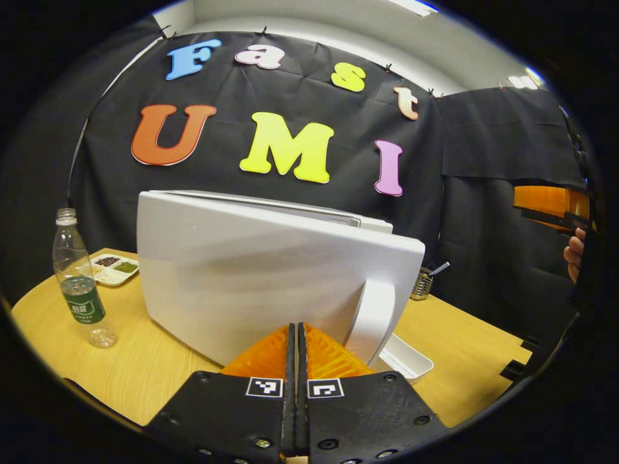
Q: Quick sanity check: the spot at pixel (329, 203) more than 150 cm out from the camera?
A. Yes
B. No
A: B.
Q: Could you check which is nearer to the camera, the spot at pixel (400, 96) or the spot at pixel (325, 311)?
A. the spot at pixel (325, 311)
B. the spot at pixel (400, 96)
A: A.
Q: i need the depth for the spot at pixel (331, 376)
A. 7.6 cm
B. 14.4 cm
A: A.
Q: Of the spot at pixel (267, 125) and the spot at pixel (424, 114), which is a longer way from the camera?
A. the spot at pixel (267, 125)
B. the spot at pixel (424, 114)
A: B.
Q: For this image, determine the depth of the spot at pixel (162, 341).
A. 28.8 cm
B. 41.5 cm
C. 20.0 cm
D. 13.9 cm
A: C.
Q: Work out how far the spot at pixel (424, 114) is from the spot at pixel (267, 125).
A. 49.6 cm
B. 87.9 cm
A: B.
